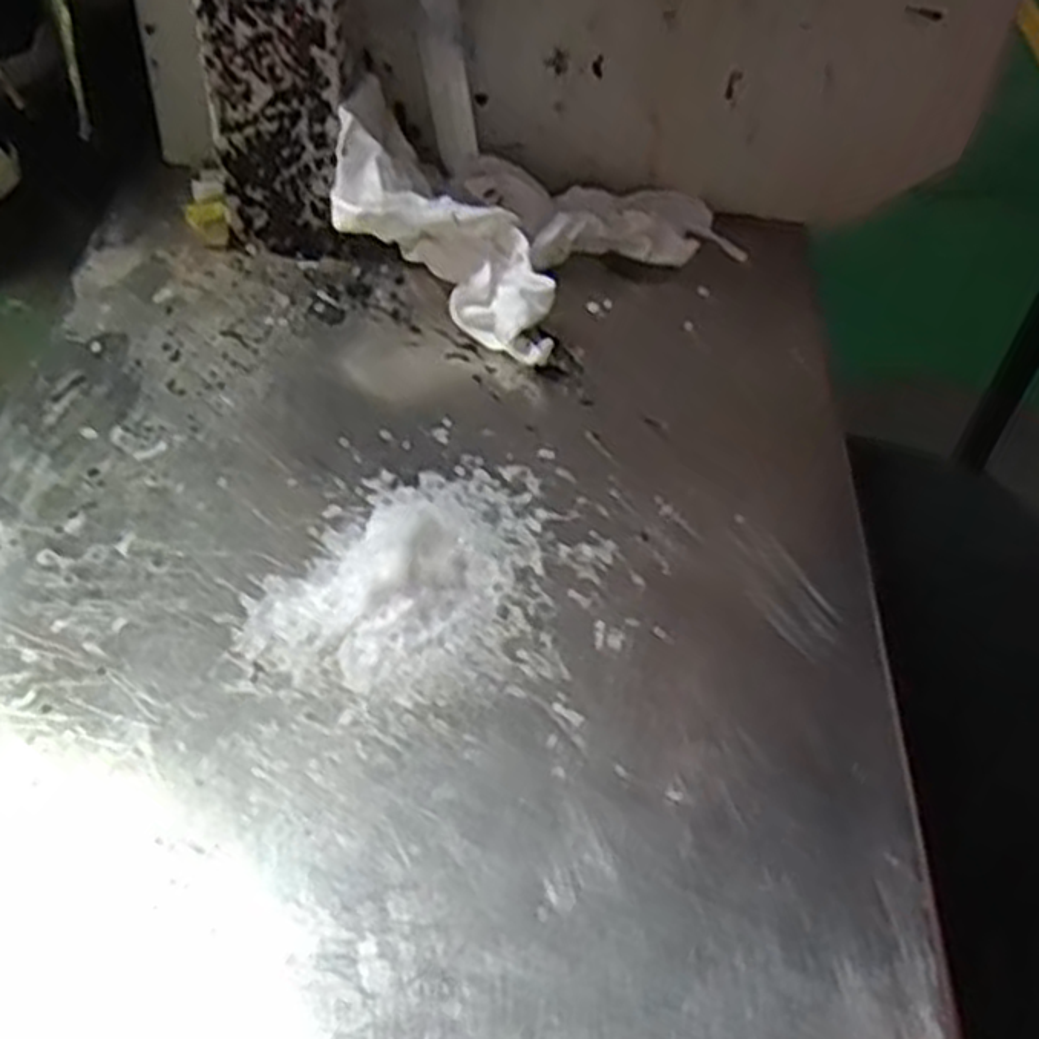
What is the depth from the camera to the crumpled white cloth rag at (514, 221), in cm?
34.0
